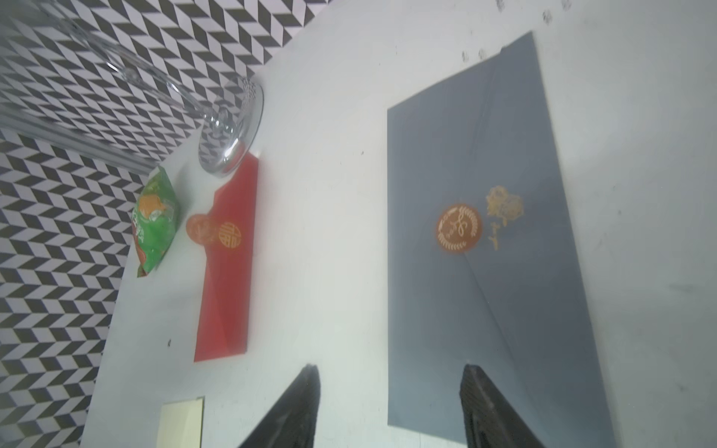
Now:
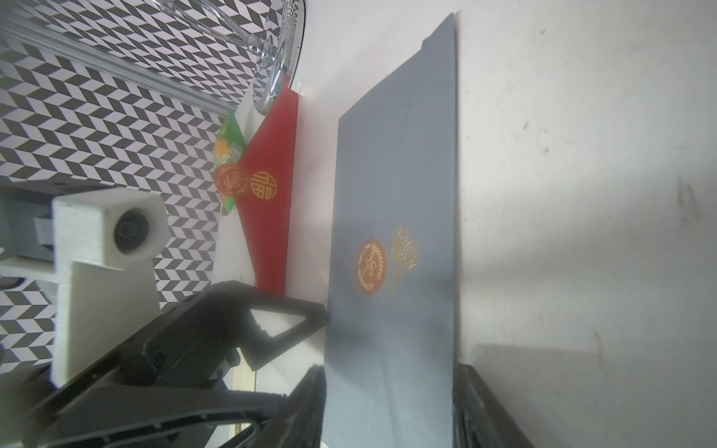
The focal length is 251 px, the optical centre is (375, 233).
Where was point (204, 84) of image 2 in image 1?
[117, 139]
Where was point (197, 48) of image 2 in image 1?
[121, 106]
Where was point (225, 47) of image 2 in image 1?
[157, 108]
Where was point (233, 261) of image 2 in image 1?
[152, 328]
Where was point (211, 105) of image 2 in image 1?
[122, 160]
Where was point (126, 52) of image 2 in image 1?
[13, 98]
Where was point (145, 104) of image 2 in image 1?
[26, 153]
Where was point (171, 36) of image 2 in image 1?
[90, 91]
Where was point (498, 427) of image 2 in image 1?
on the gripper
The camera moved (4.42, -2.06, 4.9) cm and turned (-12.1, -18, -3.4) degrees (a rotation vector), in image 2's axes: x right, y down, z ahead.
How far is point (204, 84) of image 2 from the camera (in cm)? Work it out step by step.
Same point in image 1: (117, 139)
Lens distortion: small, but non-square pixels can throw off triangulation
Estimated depth ≈ 58.7 cm
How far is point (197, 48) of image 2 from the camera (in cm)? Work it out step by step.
Same point in image 1: (121, 106)
Lens distortion: small, but non-square pixels can throw off triangulation
Estimated depth ≈ 48.3 cm
